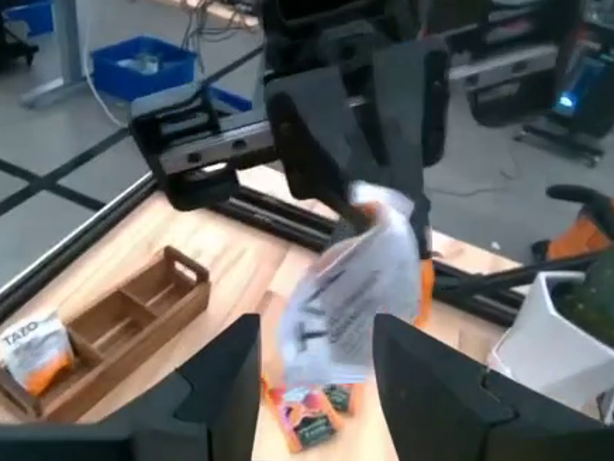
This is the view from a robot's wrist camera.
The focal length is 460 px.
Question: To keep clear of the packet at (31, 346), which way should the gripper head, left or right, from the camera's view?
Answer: right

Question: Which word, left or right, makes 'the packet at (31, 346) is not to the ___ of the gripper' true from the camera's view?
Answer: right

